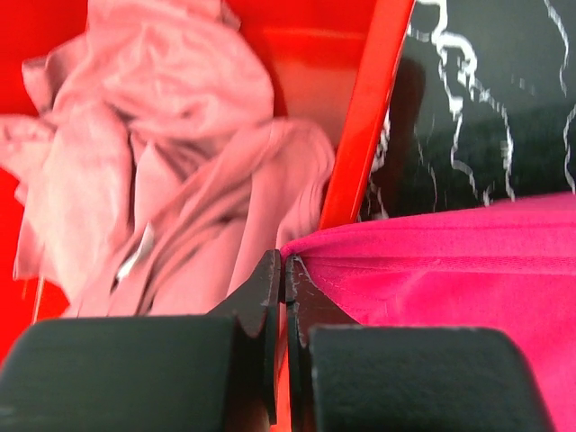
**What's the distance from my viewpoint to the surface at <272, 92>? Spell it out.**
twenty-two centimetres

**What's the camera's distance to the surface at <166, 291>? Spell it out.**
seventeen centimetres

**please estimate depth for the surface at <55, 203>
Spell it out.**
twenty-five centimetres

